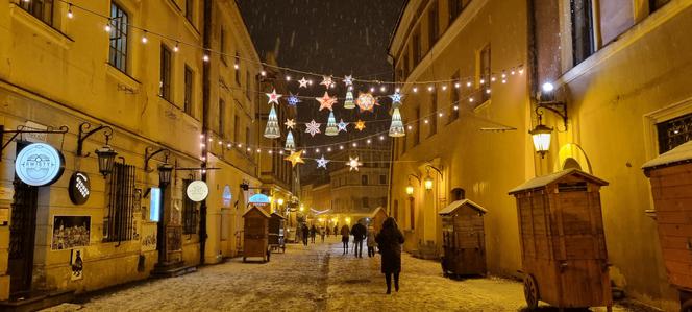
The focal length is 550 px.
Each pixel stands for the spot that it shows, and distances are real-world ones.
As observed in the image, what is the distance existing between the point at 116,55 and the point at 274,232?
15917mm

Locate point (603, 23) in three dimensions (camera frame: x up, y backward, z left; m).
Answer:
(2.70, -11.13, -5.27)

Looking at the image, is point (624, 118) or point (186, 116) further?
point (186, 116)

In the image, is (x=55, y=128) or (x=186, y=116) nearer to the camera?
(x=55, y=128)

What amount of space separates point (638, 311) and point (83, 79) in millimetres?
11219

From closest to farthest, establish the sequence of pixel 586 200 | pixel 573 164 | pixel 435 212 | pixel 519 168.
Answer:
1. pixel 586 200
2. pixel 573 164
3. pixel 519 168
4. pixel 435 212

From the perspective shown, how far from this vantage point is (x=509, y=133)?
1481cm

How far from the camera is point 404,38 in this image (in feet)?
101

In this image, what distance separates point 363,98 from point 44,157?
1155 centimetres

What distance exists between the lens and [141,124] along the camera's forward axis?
46.1 ft

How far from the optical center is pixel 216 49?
21.6 metres

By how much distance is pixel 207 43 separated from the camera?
66.4 feet

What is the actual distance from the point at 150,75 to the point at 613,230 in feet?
38.6

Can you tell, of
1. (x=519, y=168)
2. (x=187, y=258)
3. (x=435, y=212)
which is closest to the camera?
(x=519, y=168)

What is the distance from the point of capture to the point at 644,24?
366 inches

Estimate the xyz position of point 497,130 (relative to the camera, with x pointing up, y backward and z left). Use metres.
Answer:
(0.68, -14.86, -4.13)

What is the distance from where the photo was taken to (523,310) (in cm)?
929

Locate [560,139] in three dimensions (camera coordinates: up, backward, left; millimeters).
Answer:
(380, -12414, -4876)

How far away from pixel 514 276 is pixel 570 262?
6146 millimetres

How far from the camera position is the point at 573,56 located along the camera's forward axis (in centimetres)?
1212

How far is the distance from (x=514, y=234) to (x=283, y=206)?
3270 centimetres

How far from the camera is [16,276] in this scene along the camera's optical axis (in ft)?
30.9
